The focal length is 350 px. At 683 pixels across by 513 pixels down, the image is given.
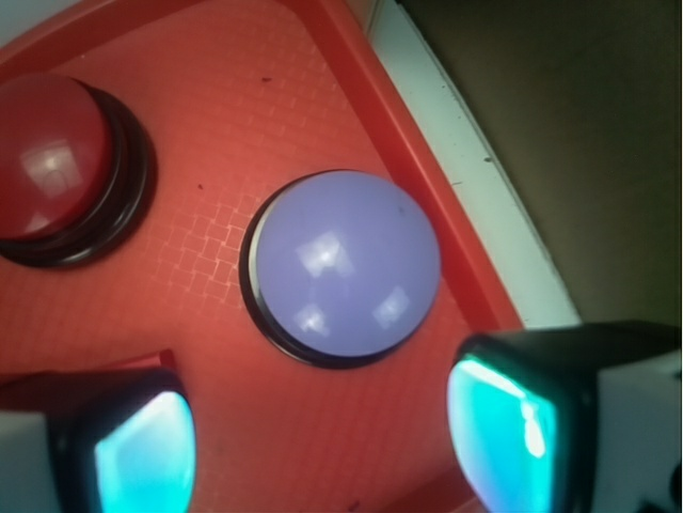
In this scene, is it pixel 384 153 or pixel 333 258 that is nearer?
pixel 333 258

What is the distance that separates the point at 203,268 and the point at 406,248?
0.092m

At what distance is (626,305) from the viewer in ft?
0.516

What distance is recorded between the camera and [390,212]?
0.447 ft

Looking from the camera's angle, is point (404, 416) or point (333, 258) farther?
point (404, 416)

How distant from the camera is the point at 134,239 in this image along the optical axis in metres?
0.161

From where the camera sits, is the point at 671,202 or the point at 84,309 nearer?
the point at 671,202

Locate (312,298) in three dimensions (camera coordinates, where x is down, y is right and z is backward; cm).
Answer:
(1.4, -0.4, -12.9)

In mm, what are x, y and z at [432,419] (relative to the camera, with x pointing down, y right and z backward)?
(76, 52, -166)

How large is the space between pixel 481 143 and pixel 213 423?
200 millimetres

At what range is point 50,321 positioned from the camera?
0.153 metres

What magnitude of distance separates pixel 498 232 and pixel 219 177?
0.149 m

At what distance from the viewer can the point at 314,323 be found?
0.129 metres

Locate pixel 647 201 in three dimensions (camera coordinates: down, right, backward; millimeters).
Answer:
(-24, 131, -131)

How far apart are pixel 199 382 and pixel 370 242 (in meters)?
0.099

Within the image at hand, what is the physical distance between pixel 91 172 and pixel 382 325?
0.412ft

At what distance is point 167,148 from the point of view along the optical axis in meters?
0.168

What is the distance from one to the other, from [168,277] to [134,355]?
1.49 inches

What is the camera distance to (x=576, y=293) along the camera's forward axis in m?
0.183

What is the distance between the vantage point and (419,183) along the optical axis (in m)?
0.167

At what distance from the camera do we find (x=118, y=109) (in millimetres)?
150
